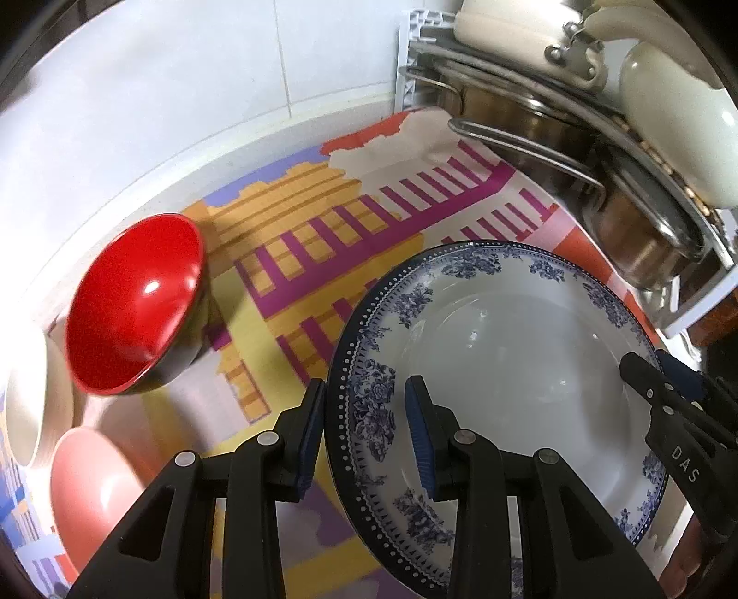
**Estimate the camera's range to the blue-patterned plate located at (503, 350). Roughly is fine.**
163 millimeters.

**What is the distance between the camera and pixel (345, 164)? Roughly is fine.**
255 millimeters.

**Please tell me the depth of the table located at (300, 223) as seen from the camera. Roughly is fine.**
219 millimeters.

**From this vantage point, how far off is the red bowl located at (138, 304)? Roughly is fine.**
158 millimeters.

